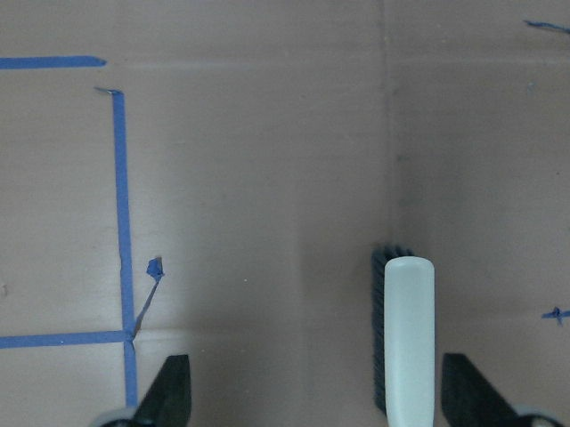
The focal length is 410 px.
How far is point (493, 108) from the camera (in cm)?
38.0
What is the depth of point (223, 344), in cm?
36.4
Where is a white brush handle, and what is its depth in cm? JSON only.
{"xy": [408, 275], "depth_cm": 31.9}
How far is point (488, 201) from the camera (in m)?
0.380
